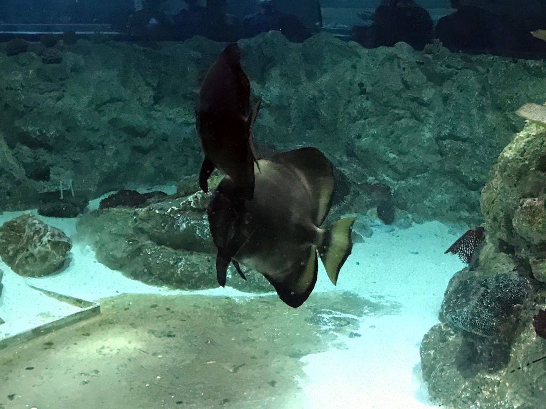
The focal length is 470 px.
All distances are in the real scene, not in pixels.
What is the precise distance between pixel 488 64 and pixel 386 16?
4.67ft

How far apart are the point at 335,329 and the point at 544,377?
1.61m

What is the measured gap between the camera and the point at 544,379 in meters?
2.64

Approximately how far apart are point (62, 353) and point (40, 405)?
28.1 inches

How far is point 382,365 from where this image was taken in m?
3.33

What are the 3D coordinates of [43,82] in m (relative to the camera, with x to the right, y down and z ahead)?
(-3.31, -1.77, 6.79)

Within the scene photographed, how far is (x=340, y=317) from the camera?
162 inches

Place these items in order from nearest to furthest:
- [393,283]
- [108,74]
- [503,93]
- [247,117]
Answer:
1. [247,117]
2. [393,283]
3. [503,93]
4. [108,74]

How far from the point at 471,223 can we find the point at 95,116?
18.3 ft

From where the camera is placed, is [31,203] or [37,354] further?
[31,203]

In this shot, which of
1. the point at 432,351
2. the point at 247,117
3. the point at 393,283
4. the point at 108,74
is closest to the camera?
the point at 247,117

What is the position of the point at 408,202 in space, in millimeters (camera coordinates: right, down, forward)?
(1894, -26, 6555)

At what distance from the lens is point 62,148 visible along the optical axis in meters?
6.98

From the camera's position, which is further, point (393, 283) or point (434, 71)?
point (434, 71)

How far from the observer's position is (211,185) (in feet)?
16.0

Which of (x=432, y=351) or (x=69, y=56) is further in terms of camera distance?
(x=69, y=56)

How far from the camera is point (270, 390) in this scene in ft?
9.87

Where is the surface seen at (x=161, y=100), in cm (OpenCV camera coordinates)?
(-174, -163, 737)

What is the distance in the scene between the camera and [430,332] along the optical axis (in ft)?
11.9

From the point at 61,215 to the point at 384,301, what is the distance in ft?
14.4

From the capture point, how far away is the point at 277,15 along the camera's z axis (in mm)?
6254

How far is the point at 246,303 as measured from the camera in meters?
4.54

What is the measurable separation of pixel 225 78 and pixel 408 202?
5.82m
